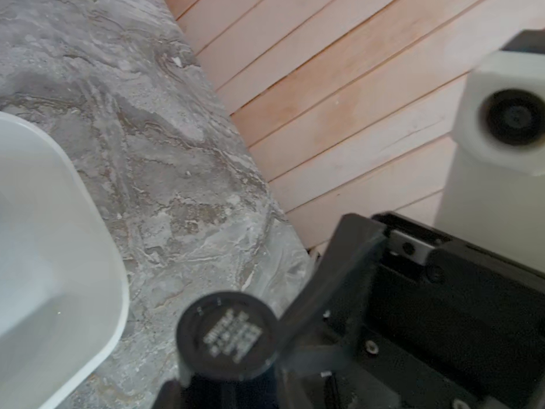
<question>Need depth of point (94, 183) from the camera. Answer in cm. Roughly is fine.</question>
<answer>36cm.</answer>
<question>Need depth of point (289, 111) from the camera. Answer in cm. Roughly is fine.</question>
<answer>66cm.</answer>
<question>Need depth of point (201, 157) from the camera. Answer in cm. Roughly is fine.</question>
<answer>53cm.</answer>
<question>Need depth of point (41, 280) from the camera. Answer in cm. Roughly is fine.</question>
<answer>28cm.</answer>
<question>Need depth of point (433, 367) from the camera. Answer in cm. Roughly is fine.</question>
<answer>18cm.</answer>
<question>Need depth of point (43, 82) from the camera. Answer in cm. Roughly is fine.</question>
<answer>35cm.</answer>
